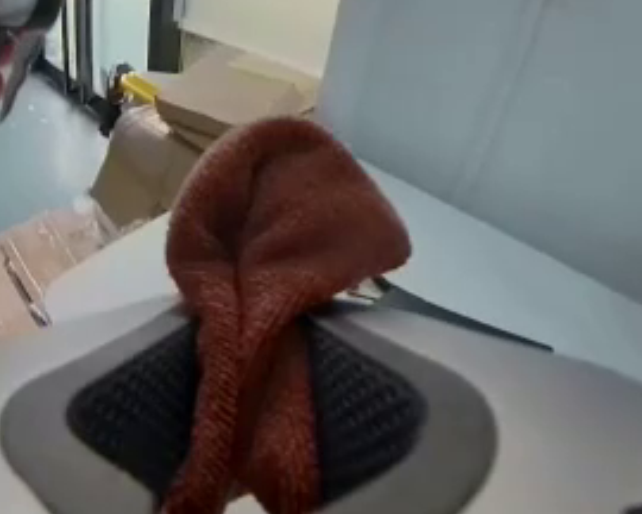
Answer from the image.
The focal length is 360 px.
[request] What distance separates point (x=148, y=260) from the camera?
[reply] ~40.9 centimeters
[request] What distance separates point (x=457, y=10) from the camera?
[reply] ~54.2 centimeters
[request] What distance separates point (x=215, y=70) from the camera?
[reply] ~69.0 centimeters
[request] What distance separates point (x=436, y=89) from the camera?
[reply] ~64.4 centimeters
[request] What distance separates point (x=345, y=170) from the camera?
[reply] ~11.1 centimeters
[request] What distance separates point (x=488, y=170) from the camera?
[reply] ~69.3 centimeters
